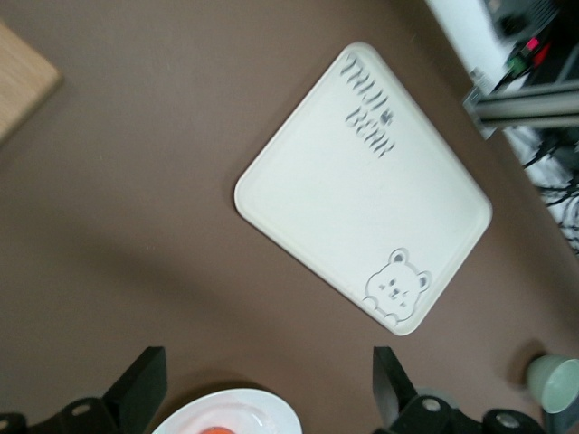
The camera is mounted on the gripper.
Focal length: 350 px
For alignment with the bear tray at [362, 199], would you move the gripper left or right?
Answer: The bear tray at [362, 199]? right.
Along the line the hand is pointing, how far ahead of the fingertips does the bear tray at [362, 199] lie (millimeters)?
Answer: 336 millimeters ahead.
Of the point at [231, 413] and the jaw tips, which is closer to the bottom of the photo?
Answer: The point at [231, 413] is closer to the bottom edge than the jaw tips.
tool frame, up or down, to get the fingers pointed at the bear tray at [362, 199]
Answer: Shift up.
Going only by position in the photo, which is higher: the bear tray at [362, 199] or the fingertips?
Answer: The bear tray at [362, 199] is higher in the photo.
